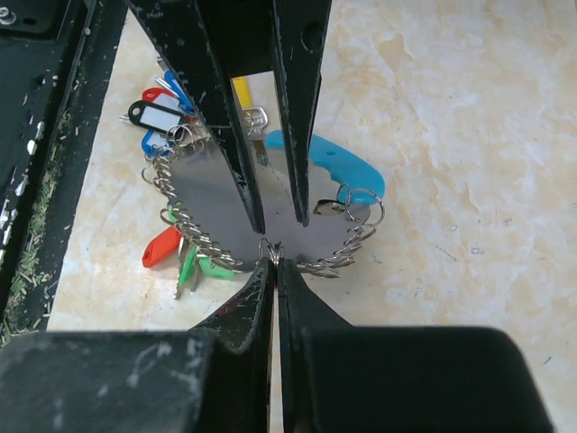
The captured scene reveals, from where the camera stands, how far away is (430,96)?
30.7 cm

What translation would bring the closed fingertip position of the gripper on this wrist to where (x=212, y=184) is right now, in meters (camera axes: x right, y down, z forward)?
(-0.035, -0.038, 0.031)

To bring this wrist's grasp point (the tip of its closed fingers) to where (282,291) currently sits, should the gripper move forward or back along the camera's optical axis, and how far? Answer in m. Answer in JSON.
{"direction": "back", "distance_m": 0.043}

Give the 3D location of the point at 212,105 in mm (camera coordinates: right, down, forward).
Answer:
(-27, -40, 125)

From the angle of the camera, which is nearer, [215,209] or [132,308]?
[215,209]

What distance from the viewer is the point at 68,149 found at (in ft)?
0.963

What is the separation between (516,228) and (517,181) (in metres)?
0.041

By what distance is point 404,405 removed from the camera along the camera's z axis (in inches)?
1.18

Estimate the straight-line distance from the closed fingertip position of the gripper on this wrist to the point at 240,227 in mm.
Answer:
34

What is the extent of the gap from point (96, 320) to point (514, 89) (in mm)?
392

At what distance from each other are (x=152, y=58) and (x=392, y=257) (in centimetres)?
26.0

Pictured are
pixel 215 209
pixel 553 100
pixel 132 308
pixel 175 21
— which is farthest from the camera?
pixel 553 100

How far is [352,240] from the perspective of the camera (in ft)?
0.554

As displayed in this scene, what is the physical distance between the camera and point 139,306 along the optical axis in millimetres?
249

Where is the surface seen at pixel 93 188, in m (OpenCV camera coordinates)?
(-0.150, -0.024, 0.269)

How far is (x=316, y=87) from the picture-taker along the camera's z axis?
0.412 feet

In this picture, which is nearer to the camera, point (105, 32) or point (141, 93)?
point (141, 93)

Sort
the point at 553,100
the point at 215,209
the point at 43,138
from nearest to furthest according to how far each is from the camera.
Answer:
the point at 215,209
the point at 43,138
the point at 553,100

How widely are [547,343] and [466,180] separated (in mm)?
135

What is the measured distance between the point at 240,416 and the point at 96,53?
362 mm

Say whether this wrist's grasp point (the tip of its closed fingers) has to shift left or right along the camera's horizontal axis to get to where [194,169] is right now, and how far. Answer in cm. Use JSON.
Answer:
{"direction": "left", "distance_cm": 4.5}

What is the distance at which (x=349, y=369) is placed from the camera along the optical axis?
32mm

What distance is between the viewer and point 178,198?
0.179 meters

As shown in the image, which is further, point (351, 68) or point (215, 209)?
point (351, 68)

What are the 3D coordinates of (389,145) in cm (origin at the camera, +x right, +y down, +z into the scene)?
(8.3, -6.1, 29.3)

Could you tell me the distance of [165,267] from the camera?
25.7cm

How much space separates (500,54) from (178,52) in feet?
1.084
